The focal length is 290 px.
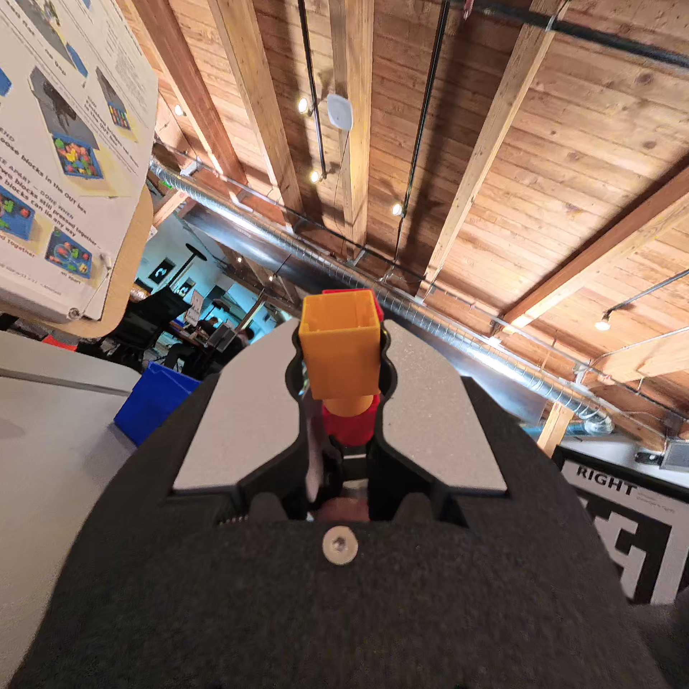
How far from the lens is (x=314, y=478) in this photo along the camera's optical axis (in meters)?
0.177

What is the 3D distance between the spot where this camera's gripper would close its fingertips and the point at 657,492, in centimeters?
70.2

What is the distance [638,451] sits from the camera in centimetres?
376.8

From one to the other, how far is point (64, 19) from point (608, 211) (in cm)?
318.6

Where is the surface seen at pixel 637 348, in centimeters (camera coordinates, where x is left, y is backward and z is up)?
(-324.4, -320.4, -4.2)

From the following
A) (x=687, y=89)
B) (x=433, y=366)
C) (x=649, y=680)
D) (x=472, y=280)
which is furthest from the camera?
(x=472, y=280)

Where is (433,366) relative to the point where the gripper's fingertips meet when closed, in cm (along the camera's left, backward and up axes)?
(-3.1, 4.6, -1.7)

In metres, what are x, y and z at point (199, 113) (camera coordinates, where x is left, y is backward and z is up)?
(1.934, -3.852, 3.082)

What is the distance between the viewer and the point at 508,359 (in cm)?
381.0

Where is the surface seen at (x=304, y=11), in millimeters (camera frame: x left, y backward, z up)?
(310, -2236, 2577)

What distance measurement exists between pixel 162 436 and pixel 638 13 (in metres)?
2.657

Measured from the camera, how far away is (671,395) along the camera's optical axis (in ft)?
11.171

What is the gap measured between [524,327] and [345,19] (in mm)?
3629

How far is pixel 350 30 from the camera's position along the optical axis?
2.029 m

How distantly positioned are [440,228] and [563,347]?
7.505 feet

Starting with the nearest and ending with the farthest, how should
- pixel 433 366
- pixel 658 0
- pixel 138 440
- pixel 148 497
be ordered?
1. pixel 148 497
2. pixel 433 366
3. pixel 138 440
4. pixel 658 0

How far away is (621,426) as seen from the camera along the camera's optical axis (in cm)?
369.8

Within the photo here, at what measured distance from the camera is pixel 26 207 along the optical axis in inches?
10.20

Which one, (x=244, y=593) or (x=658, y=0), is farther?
(x=658, y=0)

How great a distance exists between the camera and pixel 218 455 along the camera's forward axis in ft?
0.223

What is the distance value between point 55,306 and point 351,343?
31.8 centimetres

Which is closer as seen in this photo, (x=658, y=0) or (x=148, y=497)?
(x=148, y=497)

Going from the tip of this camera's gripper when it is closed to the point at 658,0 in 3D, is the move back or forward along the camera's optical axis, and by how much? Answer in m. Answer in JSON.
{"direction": "forward", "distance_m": 1.249}

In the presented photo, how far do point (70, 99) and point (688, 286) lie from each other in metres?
3.836

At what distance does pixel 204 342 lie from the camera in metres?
3.733

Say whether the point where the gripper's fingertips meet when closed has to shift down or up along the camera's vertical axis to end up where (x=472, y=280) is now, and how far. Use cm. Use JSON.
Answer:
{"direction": "up", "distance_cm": 83.5}
